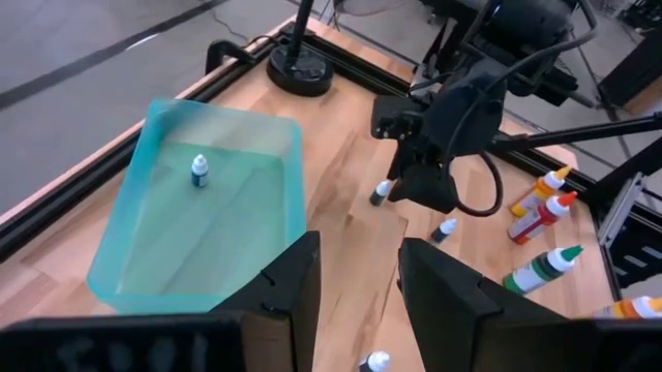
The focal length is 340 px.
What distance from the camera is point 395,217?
1.639 ft

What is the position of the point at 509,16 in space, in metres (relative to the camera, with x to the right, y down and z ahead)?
(0.156, -0.154, 0.294)

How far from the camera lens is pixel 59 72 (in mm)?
1589

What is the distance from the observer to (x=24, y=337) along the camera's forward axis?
0.113ft

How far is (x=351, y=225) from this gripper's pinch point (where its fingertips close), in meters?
0.356

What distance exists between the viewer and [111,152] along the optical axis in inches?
15.61

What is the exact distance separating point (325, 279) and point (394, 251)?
11.3cm

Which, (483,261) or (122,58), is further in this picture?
(122,58)

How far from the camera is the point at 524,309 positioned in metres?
0.062

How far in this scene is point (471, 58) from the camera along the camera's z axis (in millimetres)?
310

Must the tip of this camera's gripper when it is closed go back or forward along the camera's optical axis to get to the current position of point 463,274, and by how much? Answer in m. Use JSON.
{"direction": "back", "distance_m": 0.033}

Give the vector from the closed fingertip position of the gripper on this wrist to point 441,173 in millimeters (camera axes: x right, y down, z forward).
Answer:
(105, -37, 248)

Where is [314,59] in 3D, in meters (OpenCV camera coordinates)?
(-0.036, -0.252, 0.646)

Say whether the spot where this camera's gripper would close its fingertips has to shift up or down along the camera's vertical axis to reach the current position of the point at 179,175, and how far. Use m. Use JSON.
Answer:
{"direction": "up", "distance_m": 0.037}

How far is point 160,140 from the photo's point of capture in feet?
1.451

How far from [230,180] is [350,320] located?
234 millimetres

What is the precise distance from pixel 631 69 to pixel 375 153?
11.520 ft

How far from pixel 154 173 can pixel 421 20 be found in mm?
3479

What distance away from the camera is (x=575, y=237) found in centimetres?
60.2

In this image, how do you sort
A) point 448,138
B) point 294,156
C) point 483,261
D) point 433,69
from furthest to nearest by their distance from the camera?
point 433,69, point 483,261, point 294,156, point 448,138

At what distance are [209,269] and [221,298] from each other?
1.46 inches

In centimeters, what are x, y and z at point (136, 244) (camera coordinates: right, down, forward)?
(-21.1, 5.9, 35.5)

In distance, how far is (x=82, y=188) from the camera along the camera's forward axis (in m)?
0.363

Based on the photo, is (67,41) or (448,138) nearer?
(448,138)

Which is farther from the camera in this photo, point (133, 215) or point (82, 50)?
point (82, 50)

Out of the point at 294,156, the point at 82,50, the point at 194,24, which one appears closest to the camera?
the point at 294,156

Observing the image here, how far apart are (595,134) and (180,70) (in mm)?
1914
